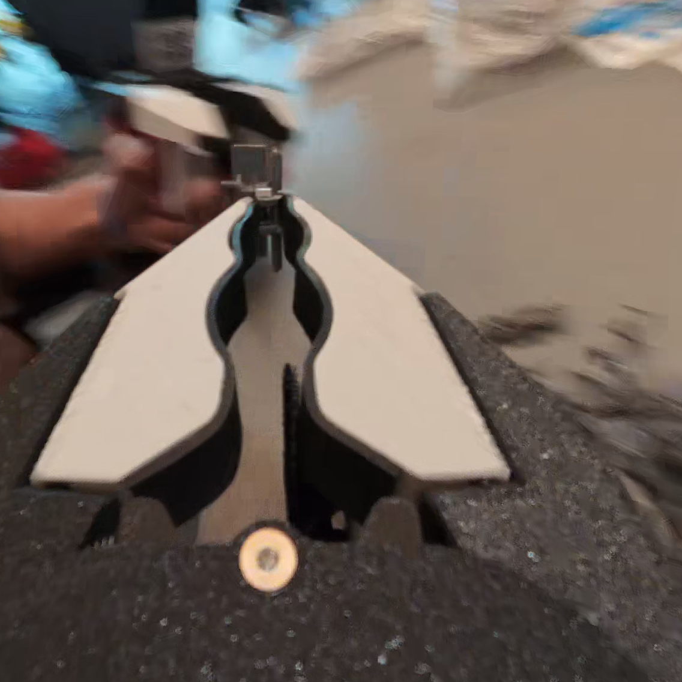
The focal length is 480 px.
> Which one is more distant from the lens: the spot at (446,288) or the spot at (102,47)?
the spot at (102,47)
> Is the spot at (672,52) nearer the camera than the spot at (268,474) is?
no
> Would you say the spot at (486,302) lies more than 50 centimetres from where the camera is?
no
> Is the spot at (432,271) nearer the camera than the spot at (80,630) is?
no
